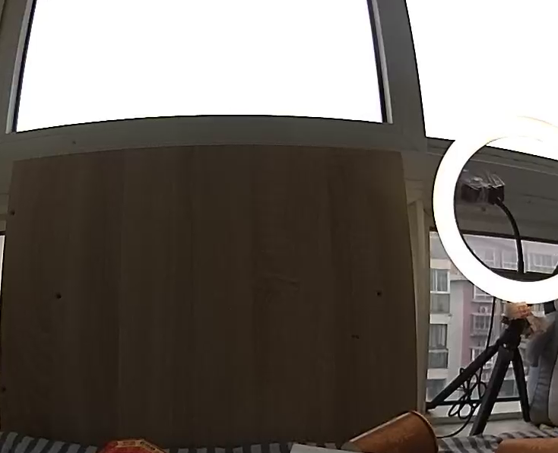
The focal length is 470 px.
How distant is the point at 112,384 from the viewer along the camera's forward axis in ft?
1.711

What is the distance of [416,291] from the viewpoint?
2.154 ft

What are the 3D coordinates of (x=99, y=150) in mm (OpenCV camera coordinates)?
(-240, -114, 612)

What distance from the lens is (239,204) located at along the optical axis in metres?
0.604

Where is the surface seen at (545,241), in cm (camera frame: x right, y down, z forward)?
(43.9, -0.2, 68.9)

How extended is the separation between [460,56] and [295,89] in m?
0.318

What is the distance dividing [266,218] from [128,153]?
0.207 metres

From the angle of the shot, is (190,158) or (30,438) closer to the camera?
(30,438)

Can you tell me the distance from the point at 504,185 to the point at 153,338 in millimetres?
559

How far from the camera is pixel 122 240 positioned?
22.67 inches

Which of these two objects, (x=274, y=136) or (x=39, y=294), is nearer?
(x=39, y=294)

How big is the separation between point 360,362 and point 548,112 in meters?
0.622

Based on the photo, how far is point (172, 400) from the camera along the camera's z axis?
1.715 feet

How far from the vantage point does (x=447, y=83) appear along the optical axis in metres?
0.757

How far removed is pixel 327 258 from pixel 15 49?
607 mm

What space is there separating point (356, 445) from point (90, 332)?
1.146 ft

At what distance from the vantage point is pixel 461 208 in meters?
0.648

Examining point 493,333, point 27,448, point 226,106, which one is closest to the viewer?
point 27,448

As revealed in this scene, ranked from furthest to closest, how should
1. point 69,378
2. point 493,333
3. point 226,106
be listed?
point 226,106
point 493,333
point 69,378

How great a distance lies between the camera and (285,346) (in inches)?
21.93

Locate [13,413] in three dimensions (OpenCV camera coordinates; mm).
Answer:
(-343, 226, 497)

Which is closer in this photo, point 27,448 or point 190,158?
point 27,448

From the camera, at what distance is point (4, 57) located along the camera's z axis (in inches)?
25.82
